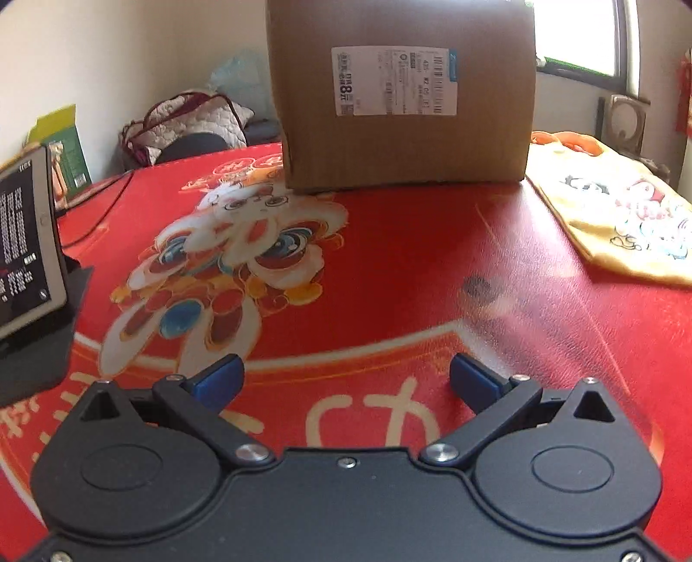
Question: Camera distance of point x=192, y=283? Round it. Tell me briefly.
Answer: Roughly 9 inches.

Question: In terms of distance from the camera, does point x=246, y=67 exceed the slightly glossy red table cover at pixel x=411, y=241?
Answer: yes

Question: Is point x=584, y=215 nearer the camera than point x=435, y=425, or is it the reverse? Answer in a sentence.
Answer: Point x=435, y=425 is the nearer one.

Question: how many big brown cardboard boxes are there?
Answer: just one

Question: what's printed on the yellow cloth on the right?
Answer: cartoon characters

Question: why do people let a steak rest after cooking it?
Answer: resting helps the meat hold on to its juices when you cut it.

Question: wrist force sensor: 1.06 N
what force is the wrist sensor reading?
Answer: the wrist sensor reads 1.06 N.

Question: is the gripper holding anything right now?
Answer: no, its jaws are open and there's nothing between them.

